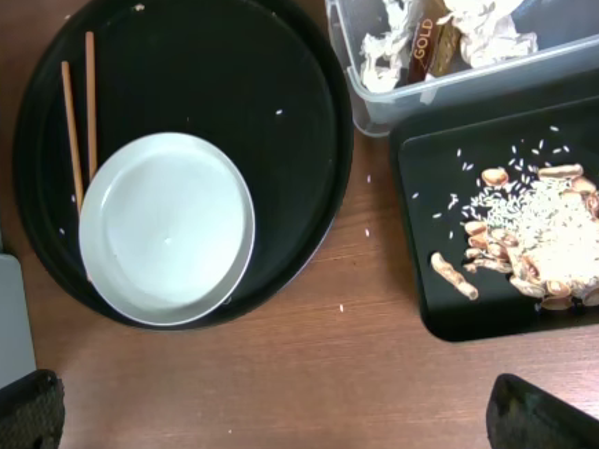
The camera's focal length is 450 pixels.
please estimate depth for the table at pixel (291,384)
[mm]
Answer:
Roughly 417mm.
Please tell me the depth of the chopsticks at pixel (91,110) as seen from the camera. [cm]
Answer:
I'd say 46.8cm.
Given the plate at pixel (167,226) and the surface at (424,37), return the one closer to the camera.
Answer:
The surface at (424,37) sits closer.
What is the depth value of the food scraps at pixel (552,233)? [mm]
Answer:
The depth is 384mm.
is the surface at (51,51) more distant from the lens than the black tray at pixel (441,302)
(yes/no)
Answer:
Yes.
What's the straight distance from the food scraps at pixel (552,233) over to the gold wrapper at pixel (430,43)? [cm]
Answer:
My estimate is 18.9cm.
